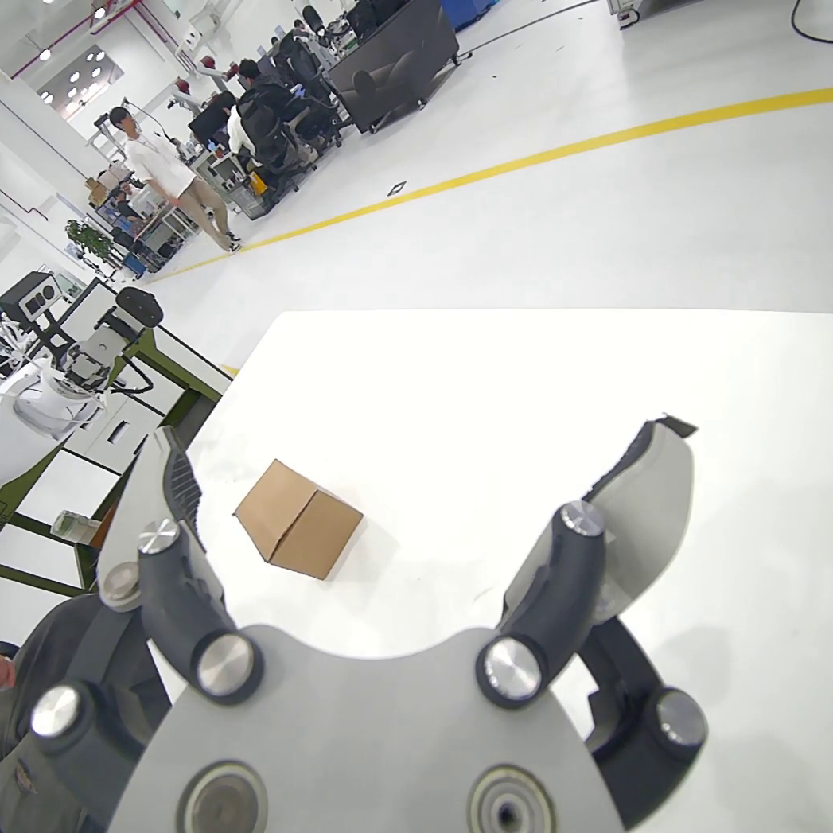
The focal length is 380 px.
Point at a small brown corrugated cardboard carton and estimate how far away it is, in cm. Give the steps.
Pixel: (300, 529)
Edges: (247, 494), (340, 554)
Apparent span = sqrt((340 - 247)^2 + (554 - 494)^2) = 111 px
True span: about 11.5 cm
Distance = focal length * true span / apparent span = 380 * 11.5 / 111 = 39.4 cm
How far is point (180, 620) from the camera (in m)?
0.064
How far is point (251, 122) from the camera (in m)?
3.158
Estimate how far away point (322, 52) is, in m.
3.135
